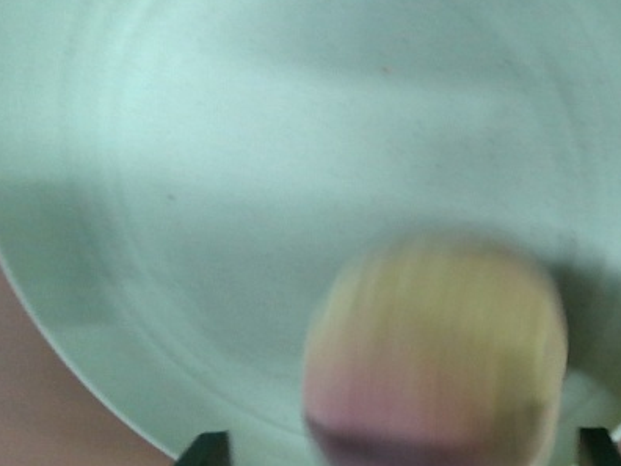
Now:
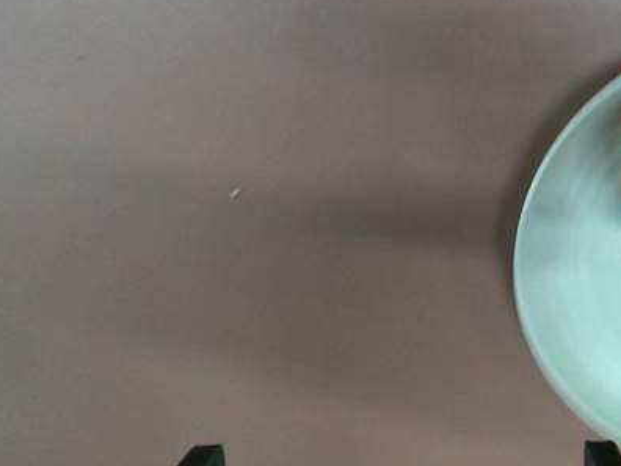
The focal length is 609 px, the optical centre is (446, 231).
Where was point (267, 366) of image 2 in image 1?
out of view
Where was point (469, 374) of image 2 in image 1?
[46, 385]
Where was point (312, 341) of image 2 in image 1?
out of view
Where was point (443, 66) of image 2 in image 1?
out of view
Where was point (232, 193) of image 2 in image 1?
out of view
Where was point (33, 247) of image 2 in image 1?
out of view
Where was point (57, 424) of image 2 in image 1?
out of view
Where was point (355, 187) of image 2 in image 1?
out of view
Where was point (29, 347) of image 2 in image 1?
out of view
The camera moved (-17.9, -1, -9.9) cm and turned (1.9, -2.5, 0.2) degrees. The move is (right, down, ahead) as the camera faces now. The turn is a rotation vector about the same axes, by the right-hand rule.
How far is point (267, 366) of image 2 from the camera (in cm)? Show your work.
Same point in image 1: out of view, so can't triangulate
Depth by eye ≈ 40.9 cm
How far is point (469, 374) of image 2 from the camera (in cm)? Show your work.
Same point in image 1: (46, 385)
Lens distortion: small
Corrected for the turn = (46, 385) rotated by (-1.9, 2.5, -0.2) degrees = (80, 404)
Disparity in x = 80 − 469 = -389 px
Pixels from centre = 80 − 446 = -366 px
Depth = (focal length × move right − pixels from centre × move ahead) ÷ disparity = (609 × (-17.9) − (-366) × (-9.9)) ÷ (-389) = (-10901.1 − 3623.4) ÷ (-389) = -14524.5 ÷ (-389) = 37.3 cm
